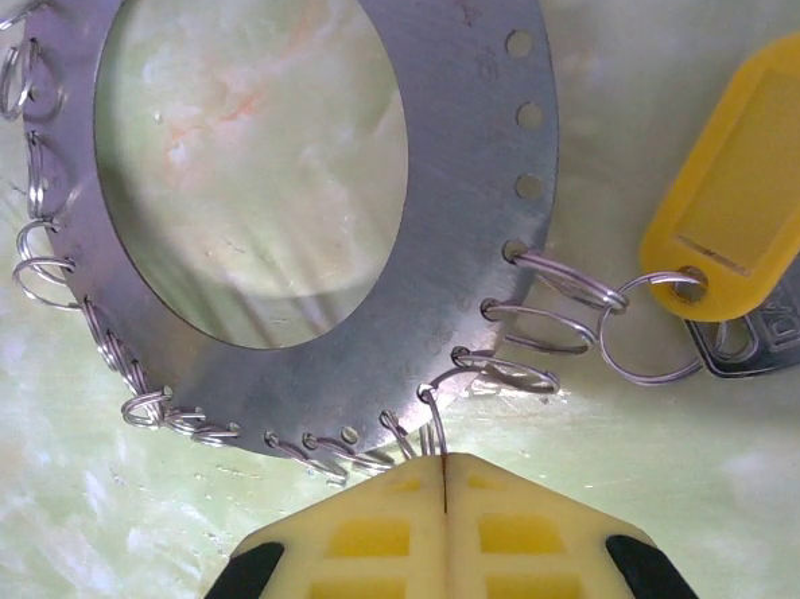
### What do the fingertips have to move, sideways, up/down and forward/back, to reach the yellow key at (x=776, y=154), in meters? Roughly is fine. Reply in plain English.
I'd say 0.05 meters right, 0.06 meters up and 0.01 meters forward.

